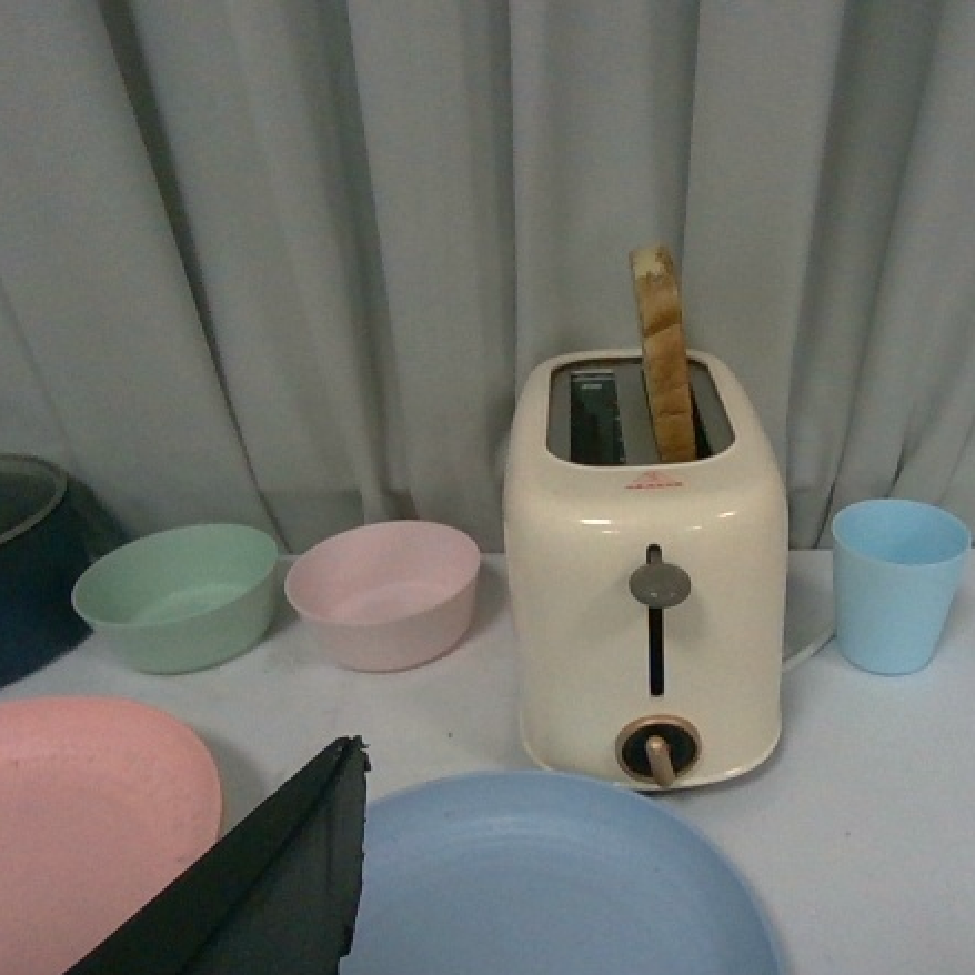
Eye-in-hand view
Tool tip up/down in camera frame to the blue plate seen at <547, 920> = down
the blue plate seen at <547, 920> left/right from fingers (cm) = 3.9 left
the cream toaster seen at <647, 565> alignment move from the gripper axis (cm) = 0.2 right, 11.4 down
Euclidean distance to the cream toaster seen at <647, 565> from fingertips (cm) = 25.2
